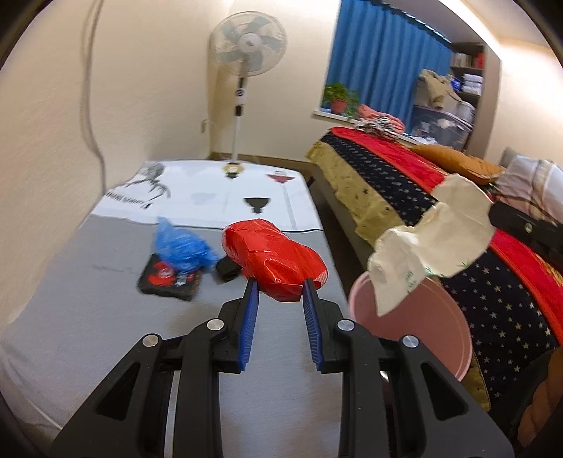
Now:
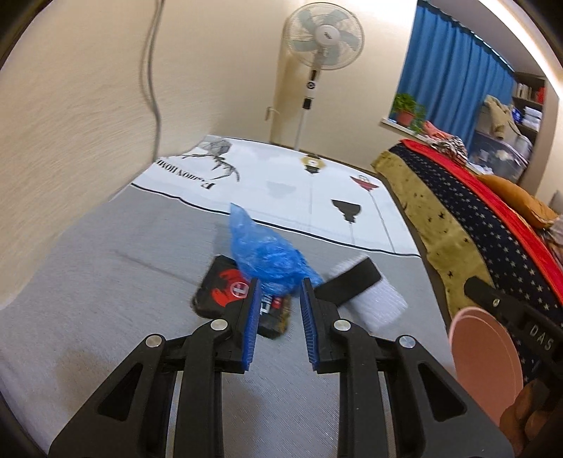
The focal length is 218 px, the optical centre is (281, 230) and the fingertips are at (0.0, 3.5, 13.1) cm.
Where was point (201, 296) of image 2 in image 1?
[142, 281]
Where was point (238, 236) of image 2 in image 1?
[161, 237]
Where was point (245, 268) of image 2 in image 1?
[164, 257]
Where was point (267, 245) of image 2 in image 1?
[180, 239]
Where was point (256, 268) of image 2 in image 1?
[171, 255]
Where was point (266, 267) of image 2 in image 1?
[178, 253]
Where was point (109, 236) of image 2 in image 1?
[80, 254]
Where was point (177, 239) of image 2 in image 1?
[126, 248]
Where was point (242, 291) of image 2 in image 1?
[167, 273]
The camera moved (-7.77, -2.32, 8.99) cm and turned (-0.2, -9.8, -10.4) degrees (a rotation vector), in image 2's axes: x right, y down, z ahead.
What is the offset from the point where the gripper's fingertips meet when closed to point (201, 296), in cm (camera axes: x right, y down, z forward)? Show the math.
Same point in image 1: (142, 281)
Lens distortion: large, but it mostly cancels out here
With the camera's turn undone = (142, 281) rotated by (0.2, 9.8, 10.4) degrees = (184, 255)
Disparity in y = 255 - 296 = -41 px
Pixels from centre = 255 - 230 = 25 px
Depth = (focal length * move down - pixels from centre * move ahead) / disparity = (218 * (-2.32) - 25 * 8.99) / (-41) = (-505.76 - 224.75) / (-41) = -730.51 / (-41) = 17.8 cm
Right of the camera: about -7.1 cm
Down from the camera: about 5.9 cm
From the fingertips = (right, down, depth) - fingertips = (-7.1, 5.9, 17.8) - (0.0, 3.5, 13.1) = (-7.1, 2.4, 4.7) cm
Between the fingers? no
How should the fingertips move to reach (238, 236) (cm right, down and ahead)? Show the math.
Same point in image 1: (161, 237)
Lens distortion: too large to triangulate
Estimated depth: about 20.2 cm
Right of the camera = (x - centre x) * depth / focal length = (238 - 281) * 20.2 / 218 = -4.0 cm
Down from the camera = (y - centre y) * depth / focal length = (236 - 230) * 20.2 / 218 = 0.6 cm
From the fingertips = (right, down, depth) - fingertips = (-4.0, 0.6, 20.2) - (0.0, 3.5, 13.1) = (-4.0, -2.9, 7.1) cm
Between the fingers? no
